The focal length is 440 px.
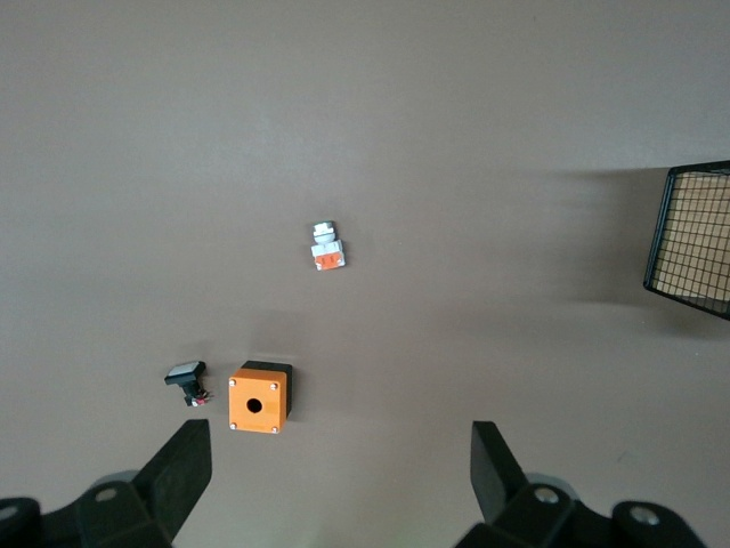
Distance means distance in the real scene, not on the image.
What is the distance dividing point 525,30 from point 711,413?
567 mm

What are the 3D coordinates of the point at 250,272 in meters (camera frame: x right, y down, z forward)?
(-0.169, -0.009, 0.631)

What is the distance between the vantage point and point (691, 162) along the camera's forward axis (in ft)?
1.792

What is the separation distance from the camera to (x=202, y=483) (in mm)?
143

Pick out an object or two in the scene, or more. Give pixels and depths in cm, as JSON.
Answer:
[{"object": "pale cap", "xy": [186, 378], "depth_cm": 64.0}, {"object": "orange box", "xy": [261, 397], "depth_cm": 59.6}]

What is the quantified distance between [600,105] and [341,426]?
55.8cm

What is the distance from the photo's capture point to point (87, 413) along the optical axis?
698 millimetres

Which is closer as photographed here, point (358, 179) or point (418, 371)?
point (358, 179)

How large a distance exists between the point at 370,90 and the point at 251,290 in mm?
318

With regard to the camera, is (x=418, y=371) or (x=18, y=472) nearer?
(x=418, y=371)

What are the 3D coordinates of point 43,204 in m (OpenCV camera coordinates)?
(-0.475, -0.108, 0.641)

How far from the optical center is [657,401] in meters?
0.605

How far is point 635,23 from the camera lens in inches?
20.70

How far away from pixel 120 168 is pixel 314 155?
0.280m

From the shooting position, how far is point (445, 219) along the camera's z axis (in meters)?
0.591

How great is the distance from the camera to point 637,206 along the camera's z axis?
56.2 cm

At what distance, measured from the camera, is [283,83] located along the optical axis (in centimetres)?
58.0

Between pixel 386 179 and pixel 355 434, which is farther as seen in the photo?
pixel 355 434
